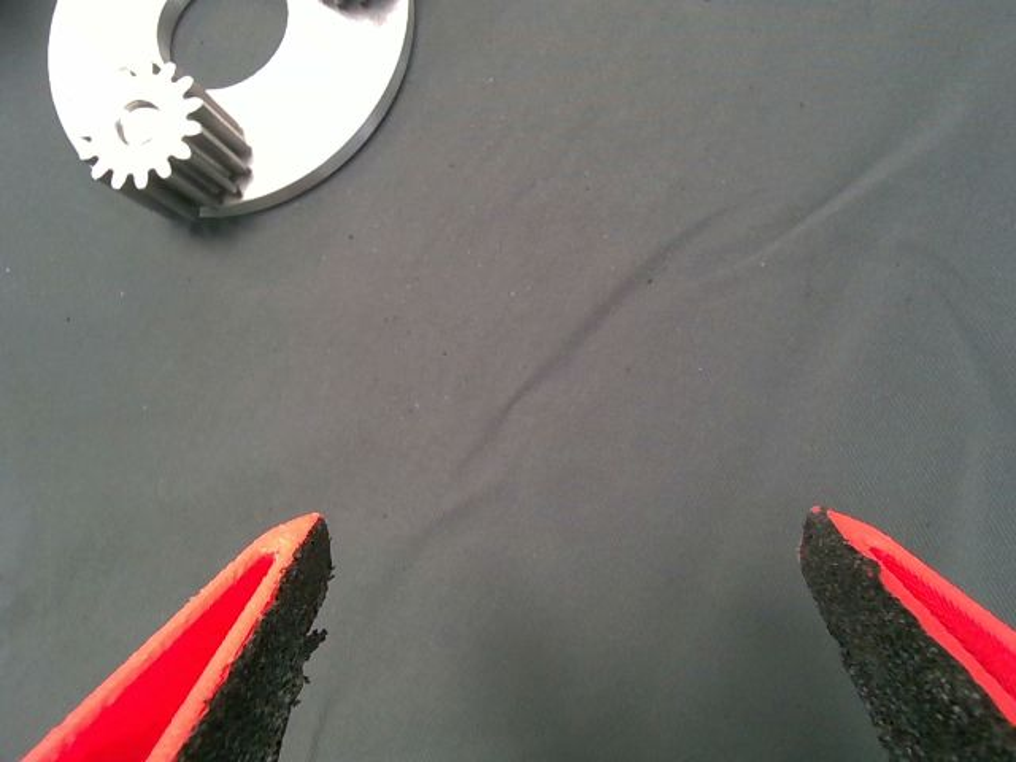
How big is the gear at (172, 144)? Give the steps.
Physical size ≈ 3.9 cm
Opposite edges: (143, 200), (202, 88)
Size in pixels = √((202 − 143)² + (200 − 88)²) = 127 px
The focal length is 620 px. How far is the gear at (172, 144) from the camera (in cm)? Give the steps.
Distance from the camera = focal length × physical size ÷ size in pixels = 620 × 3.9 ÷ 127 = 19.0 cm
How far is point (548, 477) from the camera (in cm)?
18.7
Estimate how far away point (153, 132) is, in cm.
18.1
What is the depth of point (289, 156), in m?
0.20
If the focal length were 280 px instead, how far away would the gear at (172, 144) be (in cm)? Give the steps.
Distance from the camera = focal length × physical size ÷ size in pixels = 280 × 3.9 ÷ 127 = 8.6 cm
